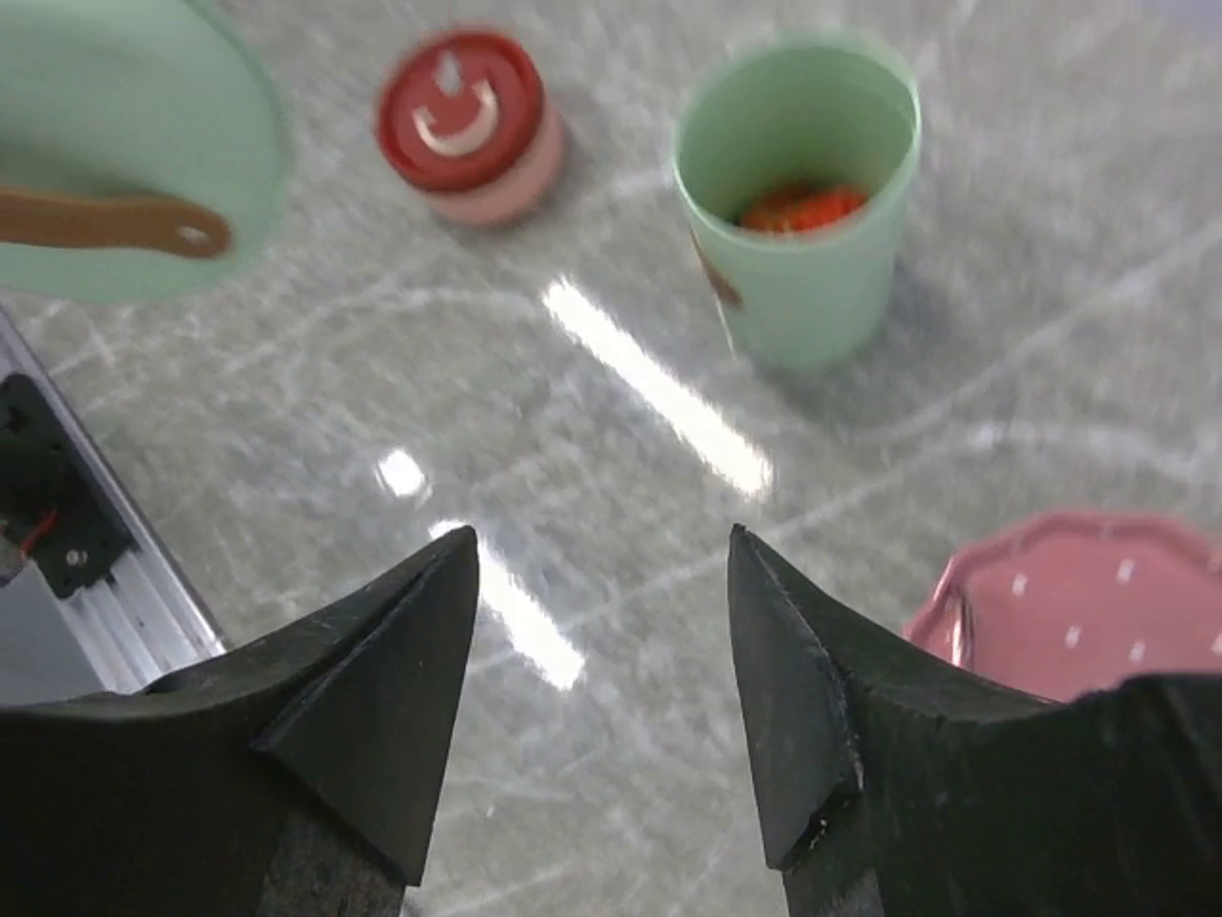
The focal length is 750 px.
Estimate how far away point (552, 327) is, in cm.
50.4
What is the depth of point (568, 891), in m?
0.425
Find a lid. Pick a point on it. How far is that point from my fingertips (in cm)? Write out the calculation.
Where the fingertips would meet: pixel (598, 547), depth ≈ 14.9 cm
Lid: pixel (461, 109), depth ≈ 48.5 cm
Forward = object depth - fingertip depth = 48.5 - 14.9 = 33.6 cm
Right of the fingertips ≈ -10.1 cm
Down from the fingertips ≈ -24.2 cm
Straight-line distance = √(forward² + right² + down²) = √(33.6² + (-10.1)² + (-24.2)²) = 42.6 cm
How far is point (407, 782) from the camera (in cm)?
10.6
